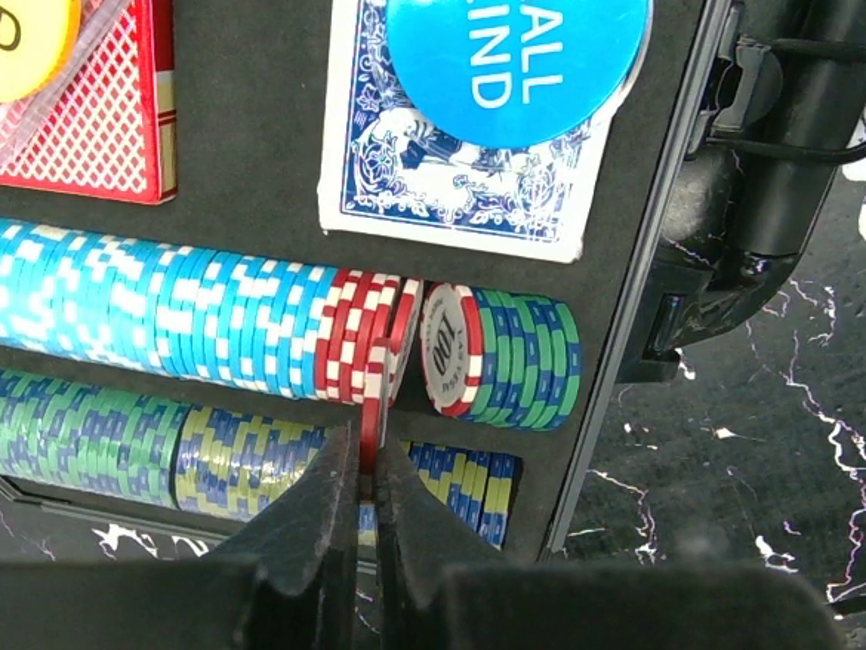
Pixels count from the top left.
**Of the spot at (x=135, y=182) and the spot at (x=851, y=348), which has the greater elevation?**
spot at (x=135, y=182)

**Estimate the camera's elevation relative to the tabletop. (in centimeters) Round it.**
21

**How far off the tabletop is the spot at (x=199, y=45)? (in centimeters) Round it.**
5

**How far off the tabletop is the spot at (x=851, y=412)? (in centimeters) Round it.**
0

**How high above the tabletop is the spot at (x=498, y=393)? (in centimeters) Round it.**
7

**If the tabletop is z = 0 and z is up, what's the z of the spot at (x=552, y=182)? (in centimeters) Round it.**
6

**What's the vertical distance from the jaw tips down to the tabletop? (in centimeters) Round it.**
9

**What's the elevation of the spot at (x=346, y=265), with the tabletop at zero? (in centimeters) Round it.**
5

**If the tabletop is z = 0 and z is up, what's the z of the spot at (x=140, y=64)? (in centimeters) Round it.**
6

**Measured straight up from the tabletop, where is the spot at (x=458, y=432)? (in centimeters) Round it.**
5

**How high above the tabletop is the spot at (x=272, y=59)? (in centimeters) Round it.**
5

